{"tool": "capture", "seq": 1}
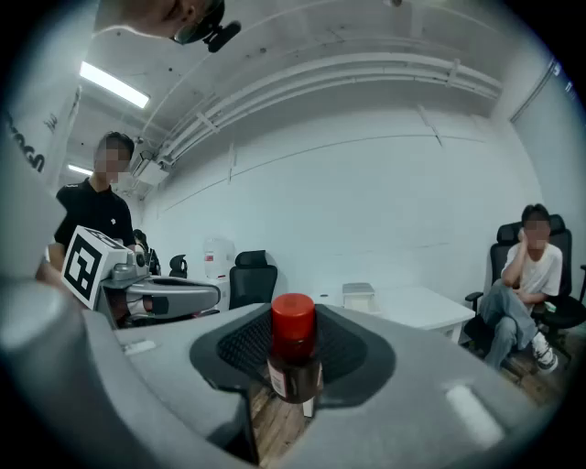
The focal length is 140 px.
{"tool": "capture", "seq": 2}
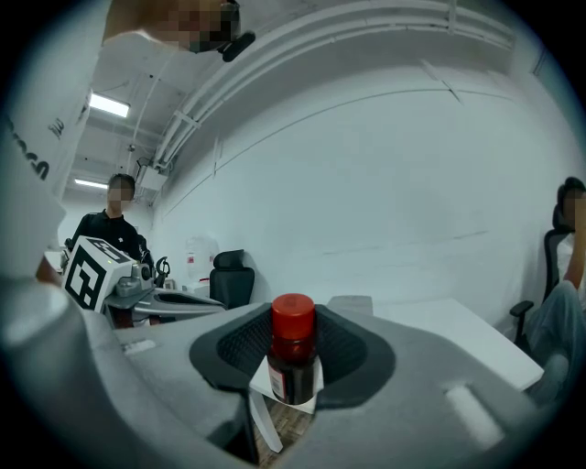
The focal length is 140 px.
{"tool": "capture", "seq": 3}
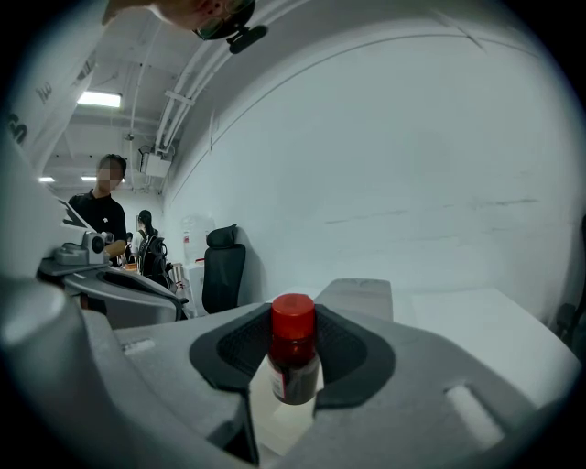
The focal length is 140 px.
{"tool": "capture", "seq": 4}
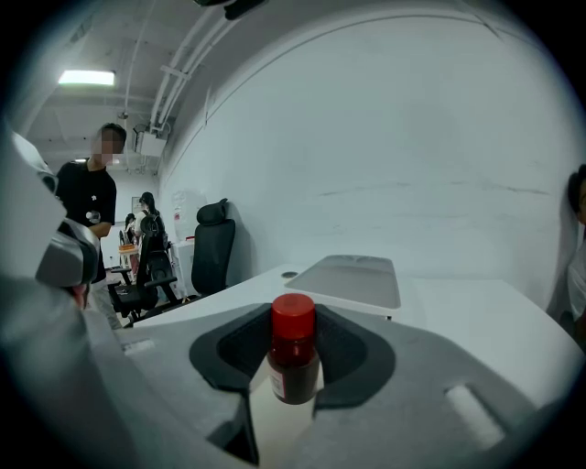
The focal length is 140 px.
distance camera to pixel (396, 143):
35.6 centimetres
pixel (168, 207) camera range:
230.0 centimetres
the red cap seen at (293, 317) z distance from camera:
8.8 centimetres
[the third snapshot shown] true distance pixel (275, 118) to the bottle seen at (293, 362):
109.4 centimetres
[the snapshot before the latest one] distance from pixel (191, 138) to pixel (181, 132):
82.9 centimetres
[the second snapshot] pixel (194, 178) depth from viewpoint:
178.1 centimetres
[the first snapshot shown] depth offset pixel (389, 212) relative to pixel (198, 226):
-82.4 centimetres
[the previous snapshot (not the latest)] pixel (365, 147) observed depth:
48.2 centimetres
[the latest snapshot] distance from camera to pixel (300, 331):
8.9 centimetres
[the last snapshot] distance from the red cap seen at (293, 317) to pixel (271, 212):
64.5 centimetres
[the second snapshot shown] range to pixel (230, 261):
106.1 centimetres
